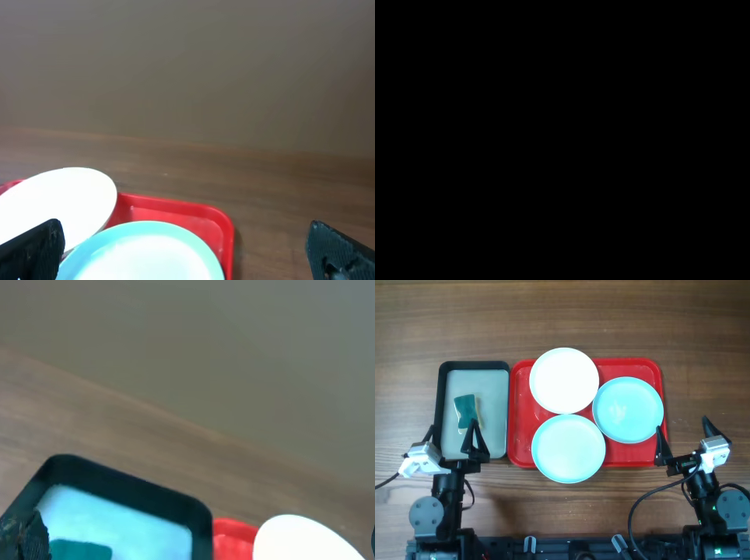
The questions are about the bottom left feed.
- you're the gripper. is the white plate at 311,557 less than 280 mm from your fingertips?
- No
